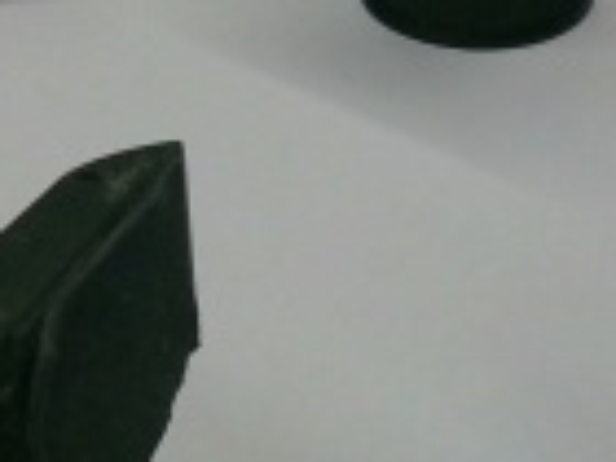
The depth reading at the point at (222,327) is 225 mm.
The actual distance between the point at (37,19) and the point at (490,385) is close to 208 mm.
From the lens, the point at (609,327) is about 213 mm away.
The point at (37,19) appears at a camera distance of 332 mm.
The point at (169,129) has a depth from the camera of 281 mm.
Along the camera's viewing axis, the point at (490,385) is 205 mm out.
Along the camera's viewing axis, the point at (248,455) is 199 mm out.
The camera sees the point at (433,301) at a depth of 224 mm.
